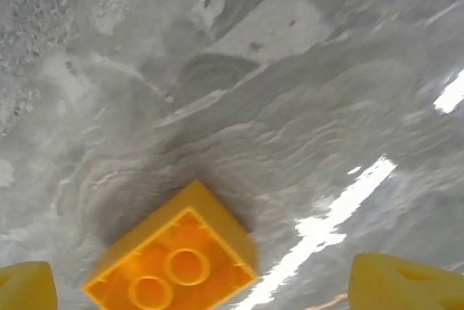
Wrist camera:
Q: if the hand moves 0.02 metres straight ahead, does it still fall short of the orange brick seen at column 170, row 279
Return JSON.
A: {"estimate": true}
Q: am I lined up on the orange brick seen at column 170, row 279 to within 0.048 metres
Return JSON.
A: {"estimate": true}
